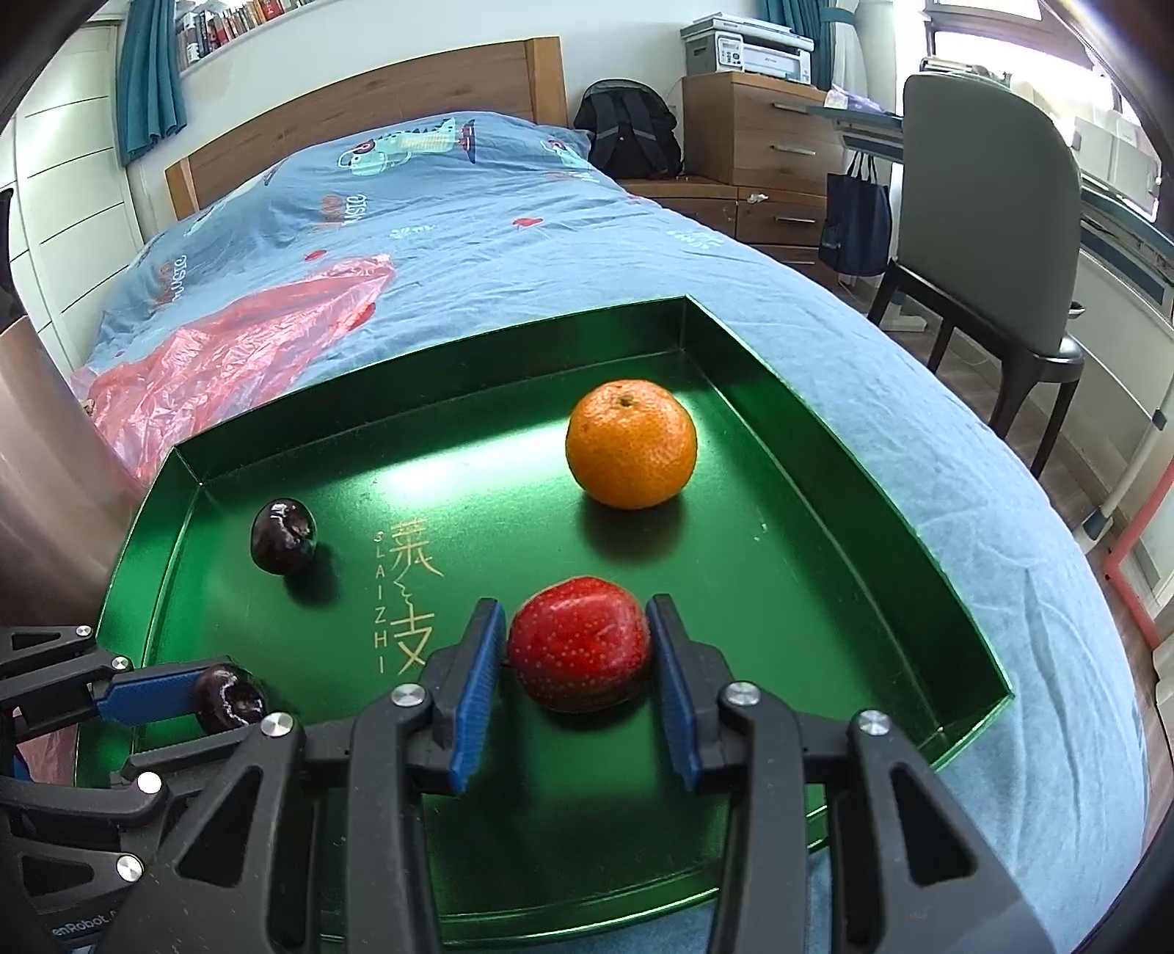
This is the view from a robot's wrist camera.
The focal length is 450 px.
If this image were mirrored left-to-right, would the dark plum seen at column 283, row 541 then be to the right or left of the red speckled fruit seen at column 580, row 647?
Right.
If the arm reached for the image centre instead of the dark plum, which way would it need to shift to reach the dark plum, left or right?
Left.
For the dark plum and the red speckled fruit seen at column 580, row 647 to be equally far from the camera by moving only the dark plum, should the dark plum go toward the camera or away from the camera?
Toward the camera.
